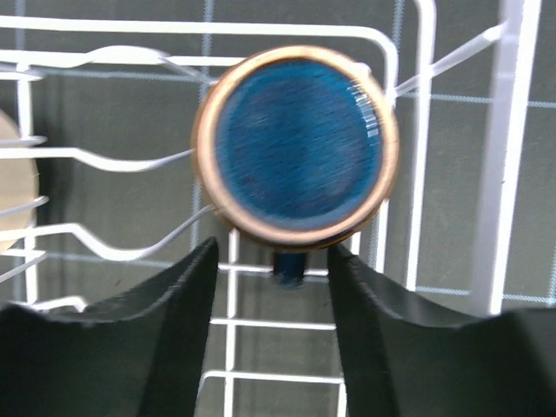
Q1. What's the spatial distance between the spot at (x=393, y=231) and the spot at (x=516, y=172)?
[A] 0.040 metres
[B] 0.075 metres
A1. B

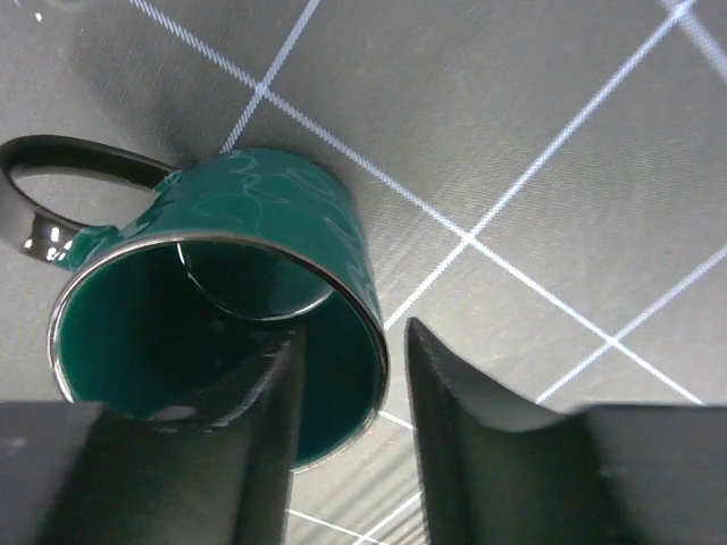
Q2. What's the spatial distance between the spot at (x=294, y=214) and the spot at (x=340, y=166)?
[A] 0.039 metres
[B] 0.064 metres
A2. B

